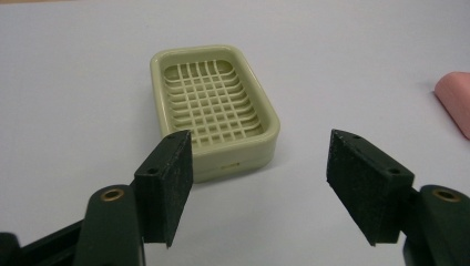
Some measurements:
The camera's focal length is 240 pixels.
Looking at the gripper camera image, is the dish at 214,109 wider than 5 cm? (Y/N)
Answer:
Y
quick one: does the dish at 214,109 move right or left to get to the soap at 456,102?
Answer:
Right
